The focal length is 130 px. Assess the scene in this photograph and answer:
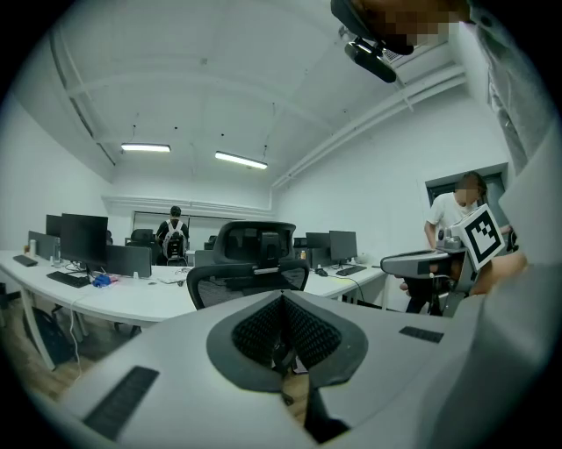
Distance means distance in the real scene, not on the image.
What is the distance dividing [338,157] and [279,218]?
2.57 metres

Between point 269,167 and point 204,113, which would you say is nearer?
point 204,113

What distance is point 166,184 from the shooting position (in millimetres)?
2927

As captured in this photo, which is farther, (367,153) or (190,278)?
(367,153)

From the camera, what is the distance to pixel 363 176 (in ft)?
6.54

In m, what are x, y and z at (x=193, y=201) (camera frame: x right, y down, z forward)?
(-2.413, -0.672, 3.234)

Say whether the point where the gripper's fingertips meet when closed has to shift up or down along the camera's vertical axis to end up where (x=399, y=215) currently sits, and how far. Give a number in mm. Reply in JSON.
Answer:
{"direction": "up", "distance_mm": 200}

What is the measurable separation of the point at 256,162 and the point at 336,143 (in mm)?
1740

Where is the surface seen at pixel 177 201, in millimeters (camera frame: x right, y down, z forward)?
(-2816, -665, 3046)

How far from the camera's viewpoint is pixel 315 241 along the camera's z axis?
169.0cm

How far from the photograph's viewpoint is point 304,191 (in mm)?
3375

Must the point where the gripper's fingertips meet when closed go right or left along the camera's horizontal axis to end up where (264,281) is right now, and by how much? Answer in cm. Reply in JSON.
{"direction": "left", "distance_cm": 6.9}

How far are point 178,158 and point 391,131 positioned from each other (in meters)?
4.89

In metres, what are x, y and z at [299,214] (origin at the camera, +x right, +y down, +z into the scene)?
(0.488, -0.296, 3.465)

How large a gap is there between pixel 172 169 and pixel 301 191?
3.74 meters

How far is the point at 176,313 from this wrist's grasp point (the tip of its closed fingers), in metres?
0.69

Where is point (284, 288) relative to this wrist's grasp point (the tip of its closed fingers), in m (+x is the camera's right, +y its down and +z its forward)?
(0.007, 0.216, 0.428)

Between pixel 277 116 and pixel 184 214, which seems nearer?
pixel 277 116

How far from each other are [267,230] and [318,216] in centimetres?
261.7

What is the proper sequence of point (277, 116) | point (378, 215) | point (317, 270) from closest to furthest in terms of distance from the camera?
point (317, 270), point (378, 215), point (277, 116)

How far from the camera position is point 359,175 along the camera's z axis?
2066 mm

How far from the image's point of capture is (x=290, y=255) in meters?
0.56

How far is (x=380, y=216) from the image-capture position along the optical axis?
1753 millimetres

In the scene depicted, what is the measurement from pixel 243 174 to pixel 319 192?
250.8 cm

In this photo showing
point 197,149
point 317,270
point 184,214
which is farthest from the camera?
point 184,214

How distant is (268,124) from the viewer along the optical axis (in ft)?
7.80

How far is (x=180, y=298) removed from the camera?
594 mm
